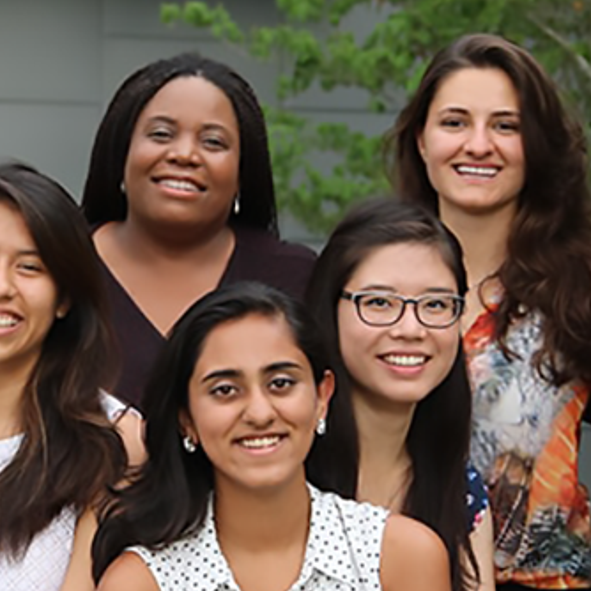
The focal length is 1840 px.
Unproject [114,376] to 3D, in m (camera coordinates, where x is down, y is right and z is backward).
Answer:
(0.16, -0.37, -3.70)

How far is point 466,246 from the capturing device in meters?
4.05

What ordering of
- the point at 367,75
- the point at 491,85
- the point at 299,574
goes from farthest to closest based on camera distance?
1. the point at 367,75
2. the point at 491,85
3. the point at 299,574

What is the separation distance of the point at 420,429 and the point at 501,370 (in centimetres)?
27

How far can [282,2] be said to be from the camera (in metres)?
6.87

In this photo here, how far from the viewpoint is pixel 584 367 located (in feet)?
12.8

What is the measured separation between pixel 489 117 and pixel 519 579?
984 millimetres

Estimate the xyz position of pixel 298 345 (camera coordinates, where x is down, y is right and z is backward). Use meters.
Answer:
(0.09, 0.00, -3.35)

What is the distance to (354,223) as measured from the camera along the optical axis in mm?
3770

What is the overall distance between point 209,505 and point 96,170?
51.7 inches

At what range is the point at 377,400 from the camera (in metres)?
3.69

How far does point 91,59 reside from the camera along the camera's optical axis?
7812 millimetres

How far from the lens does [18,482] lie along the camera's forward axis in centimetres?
347

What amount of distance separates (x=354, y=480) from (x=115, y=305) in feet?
2.75

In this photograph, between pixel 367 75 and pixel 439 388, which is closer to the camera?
pixel 439 388

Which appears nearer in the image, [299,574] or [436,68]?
[299,574]

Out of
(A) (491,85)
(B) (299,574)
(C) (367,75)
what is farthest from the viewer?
(C) (367,75)

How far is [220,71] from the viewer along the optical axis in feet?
14.4

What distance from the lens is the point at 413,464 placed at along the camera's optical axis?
12.1ft

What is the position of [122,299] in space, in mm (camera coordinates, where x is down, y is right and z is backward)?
(10, -397, -4231)

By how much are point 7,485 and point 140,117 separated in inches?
45.8

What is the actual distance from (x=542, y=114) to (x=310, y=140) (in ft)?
10.2
